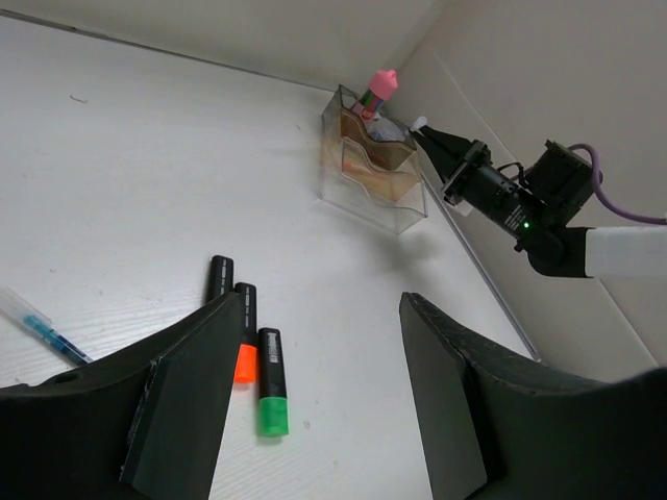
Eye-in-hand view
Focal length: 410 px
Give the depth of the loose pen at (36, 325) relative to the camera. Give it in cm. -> 31.3
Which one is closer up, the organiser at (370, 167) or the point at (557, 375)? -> point at (557, 375)
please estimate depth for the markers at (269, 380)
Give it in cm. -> 38.6
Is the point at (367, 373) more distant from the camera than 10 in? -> Yes.
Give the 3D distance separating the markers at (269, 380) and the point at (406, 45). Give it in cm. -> 74.2
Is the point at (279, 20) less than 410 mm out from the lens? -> No.
